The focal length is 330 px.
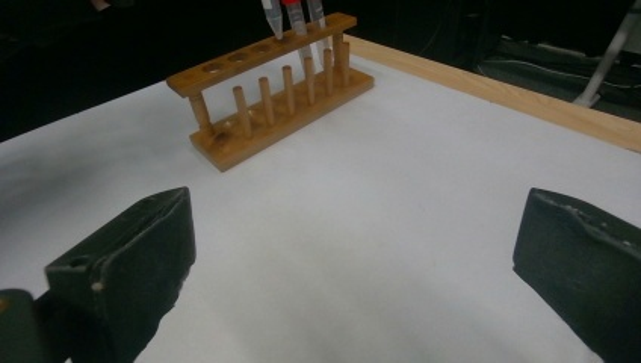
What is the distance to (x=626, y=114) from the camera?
137.2 cm

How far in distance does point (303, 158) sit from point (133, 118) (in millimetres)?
250

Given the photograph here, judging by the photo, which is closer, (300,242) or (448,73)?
(300,242)

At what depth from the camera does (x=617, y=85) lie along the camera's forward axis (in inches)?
58.82

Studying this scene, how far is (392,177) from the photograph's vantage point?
32.1 cm

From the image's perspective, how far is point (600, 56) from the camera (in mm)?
1699

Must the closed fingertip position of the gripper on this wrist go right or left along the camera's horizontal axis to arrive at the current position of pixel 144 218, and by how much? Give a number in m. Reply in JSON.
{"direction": "left", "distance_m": 0.046}

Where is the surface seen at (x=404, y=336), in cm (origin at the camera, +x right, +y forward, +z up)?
(5.5, 21.5, -10.2)

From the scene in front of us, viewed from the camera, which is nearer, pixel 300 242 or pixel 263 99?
pixel 300 242

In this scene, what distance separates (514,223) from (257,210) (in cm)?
22.2

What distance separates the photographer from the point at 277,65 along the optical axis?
1.694ft

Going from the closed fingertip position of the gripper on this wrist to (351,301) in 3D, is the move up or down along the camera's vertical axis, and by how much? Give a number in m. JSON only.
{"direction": "down", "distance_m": 0.079}

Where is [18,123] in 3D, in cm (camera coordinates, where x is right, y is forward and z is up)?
(-42.5, 46.1, 8.1)

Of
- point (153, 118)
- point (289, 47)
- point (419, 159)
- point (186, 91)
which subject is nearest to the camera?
point (186, 91)

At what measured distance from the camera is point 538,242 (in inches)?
3.15

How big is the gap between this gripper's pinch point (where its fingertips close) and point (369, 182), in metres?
0.210

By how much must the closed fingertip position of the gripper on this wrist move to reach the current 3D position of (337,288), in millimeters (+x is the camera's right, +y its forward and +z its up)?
(4, 130, -72)

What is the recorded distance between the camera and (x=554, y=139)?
34.5 centimetres

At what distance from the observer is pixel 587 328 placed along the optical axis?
0.227ft

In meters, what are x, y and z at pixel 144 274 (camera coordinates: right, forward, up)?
(-0.036, 0.066, -0.019)

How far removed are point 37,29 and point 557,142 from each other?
1.594ft

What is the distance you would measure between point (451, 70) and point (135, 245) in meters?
0.544

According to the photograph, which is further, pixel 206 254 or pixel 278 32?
pixel 278 32

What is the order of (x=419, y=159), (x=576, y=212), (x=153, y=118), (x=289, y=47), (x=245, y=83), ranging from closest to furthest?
1. (x=576, y=212)
2. (x=419, y=159)
3. (x=289, y=47)
4. (x=153, y=118)
5. (x=245, y=83)

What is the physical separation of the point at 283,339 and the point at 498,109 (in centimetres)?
35.1

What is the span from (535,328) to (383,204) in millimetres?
141

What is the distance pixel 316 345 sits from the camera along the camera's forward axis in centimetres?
21.4
